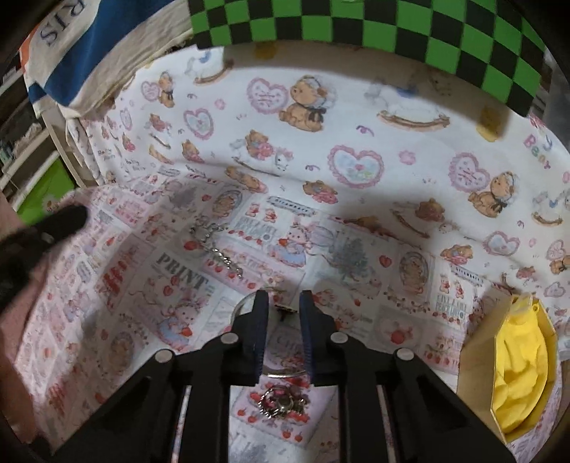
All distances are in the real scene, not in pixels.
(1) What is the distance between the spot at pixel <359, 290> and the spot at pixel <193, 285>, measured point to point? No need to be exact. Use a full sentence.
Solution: Between the spot at pixel <359, 290> and the spot at pixel <193, 285>, the distance is 12 centimetres.
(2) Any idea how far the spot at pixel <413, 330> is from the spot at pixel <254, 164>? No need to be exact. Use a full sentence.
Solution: A string stretched from the spot at pixel <413, 330> to the spot at pixel <254, 164> would measure 17 centimetres.
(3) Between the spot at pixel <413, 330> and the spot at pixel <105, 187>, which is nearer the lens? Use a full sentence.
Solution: Depth-wise, of the spot at pixel <105, 187> and the spot at pixel <413, 330>, the nearer is the spot at pixel <413, 330>.
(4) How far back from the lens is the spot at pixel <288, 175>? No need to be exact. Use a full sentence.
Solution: By my estimate, the spot at pixel <288, 175> is 16 centimetres from the camera.
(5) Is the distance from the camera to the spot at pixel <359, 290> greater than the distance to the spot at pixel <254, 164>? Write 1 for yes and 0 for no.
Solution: 0
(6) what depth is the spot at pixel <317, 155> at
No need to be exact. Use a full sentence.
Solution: The camera is separated from the spot at pixel <317, 155> by 14 centimetres.
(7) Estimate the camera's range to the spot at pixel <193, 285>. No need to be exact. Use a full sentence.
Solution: From the viewpoint of this photo, the spot at pixel <193, 285> is 15 centimetres away.
